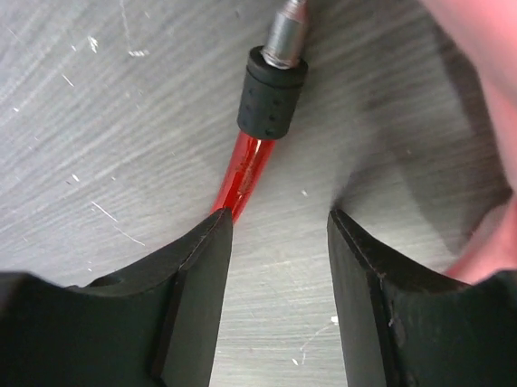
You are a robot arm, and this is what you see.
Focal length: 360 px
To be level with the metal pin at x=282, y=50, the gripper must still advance 0.01 m.
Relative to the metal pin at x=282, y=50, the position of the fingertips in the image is lower.
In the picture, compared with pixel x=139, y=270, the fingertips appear higher.
